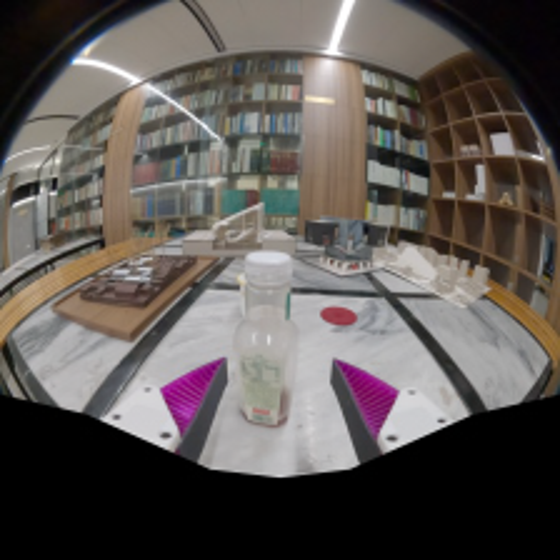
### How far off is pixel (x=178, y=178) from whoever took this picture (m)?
2.27

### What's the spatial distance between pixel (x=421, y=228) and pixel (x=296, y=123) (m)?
2.01

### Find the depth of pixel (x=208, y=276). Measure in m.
0.74

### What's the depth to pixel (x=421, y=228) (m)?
2.36

